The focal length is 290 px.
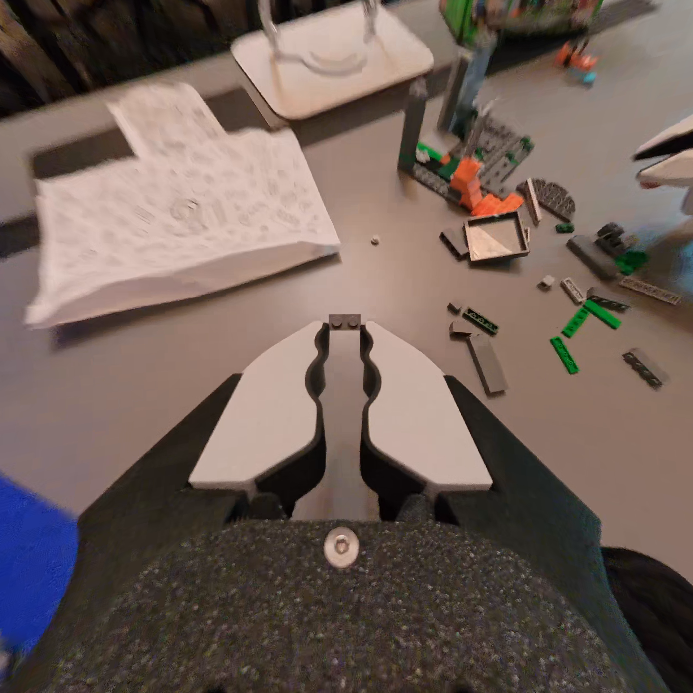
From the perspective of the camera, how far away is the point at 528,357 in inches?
9.75

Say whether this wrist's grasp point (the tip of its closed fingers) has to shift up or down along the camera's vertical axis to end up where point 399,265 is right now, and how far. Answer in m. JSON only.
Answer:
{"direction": "up", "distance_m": 0.068}

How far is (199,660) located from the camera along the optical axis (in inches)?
1.48

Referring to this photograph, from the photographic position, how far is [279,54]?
370 millimetres

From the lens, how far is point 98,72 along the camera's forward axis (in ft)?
4.780

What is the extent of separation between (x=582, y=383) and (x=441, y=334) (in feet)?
0.391

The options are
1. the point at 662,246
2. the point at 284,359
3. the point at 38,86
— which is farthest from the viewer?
the point at 38,86

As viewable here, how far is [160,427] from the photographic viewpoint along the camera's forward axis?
0.228m

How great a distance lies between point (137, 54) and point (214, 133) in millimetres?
1978

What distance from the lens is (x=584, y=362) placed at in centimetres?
24.6

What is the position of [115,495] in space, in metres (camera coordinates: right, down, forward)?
(-0.049, 0.031, 0.061)

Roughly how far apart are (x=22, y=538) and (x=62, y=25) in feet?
8.779

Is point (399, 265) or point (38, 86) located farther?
point (38, 86)

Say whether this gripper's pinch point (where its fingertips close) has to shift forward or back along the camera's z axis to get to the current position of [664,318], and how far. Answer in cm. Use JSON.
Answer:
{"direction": "forward", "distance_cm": 11.5}

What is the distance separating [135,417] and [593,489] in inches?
13.88

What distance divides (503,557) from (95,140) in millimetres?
497

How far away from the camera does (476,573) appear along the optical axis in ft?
0.152

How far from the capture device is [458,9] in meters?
0.375

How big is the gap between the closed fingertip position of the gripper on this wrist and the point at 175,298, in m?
0.187

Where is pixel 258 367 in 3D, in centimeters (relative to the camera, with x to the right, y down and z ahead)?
(-2.9, 0.7, 9.6)

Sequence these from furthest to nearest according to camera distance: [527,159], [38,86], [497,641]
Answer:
[38,86], [527,159], [497,641]

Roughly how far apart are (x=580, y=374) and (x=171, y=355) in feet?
1.129

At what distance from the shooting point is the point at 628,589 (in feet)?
0.585

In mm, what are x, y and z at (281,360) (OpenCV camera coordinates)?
(-22, 5, 99)

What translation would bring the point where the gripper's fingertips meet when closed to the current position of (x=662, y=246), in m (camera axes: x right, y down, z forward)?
(0.310, -0.089, 0.141)

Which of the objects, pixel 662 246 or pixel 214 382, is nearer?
pixel 214 382
